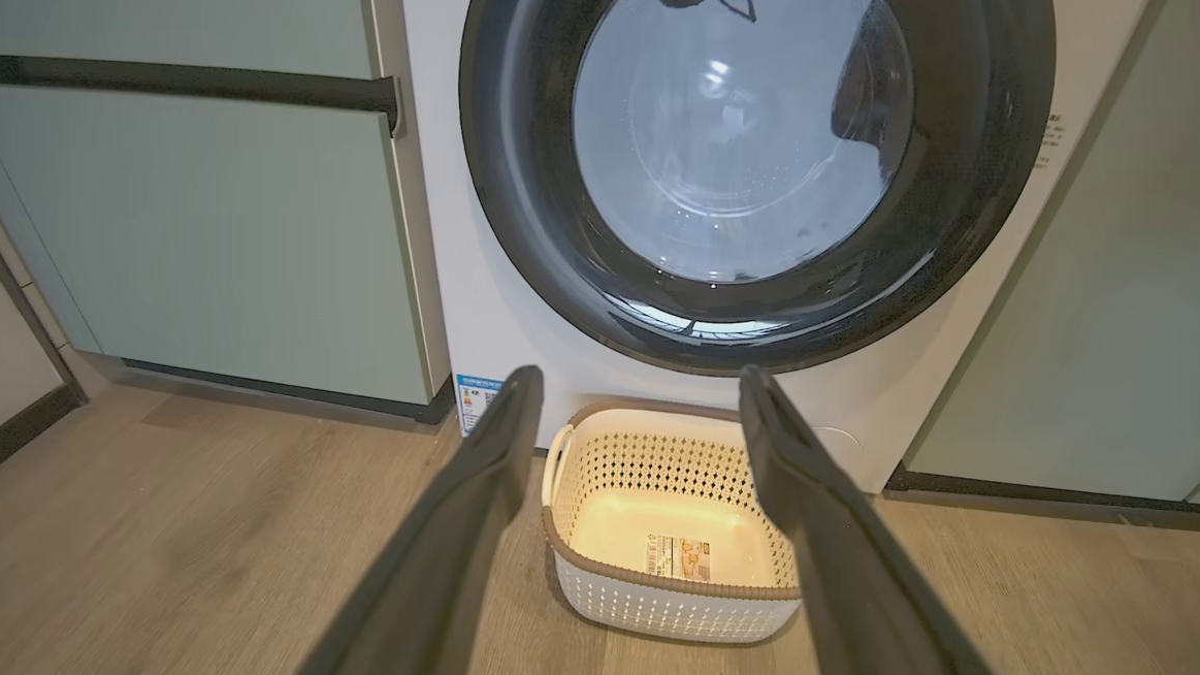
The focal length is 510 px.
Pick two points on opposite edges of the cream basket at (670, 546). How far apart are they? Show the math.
Real size: about 24.9 cm
Opposite edges: (670, 405), (670, 636)
Size in pixels = 636 - 405 = 231 px
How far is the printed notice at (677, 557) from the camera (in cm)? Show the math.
Real size: about 7.9 cm
Opposite edges: (646, 554), (710, 561)
Size in pixels = sqrt((710 - 646)^2 + (561 - 554)^2) = 64 px
Distance from the camera = focal length * real size / size in pixels = 510 * 7.9 / 64 = 63.0 cm
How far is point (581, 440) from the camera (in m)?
0.62
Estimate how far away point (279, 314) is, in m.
0.63
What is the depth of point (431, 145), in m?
0.50
